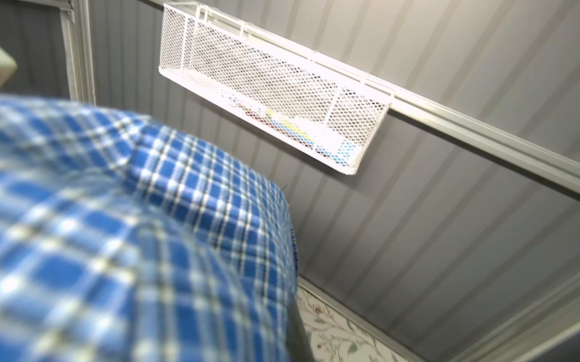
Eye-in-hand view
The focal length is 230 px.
| farther from viewpoint the spot at 477,33 vs the spot at 428,163 | The spot at 428,163 |
| the spot at 362,126 z-depth | 35.7 centimetres |
| the spot at 477,272 depth from viewpoint | 45.7 centimetres |
| farther from camera (the spot at 100,25 vs the spot at 425,114) | The spot at 100,25 |
| direct distance the spot at 100,25–the spot at 428,163 | 84.8 centimetres |
| Distance (the spot at 477,33, the spot at 362,126) | 18.9 centimetres |
| real distance the spot at 525,157 to the spot at 425,114 | 14.3 centimetres |
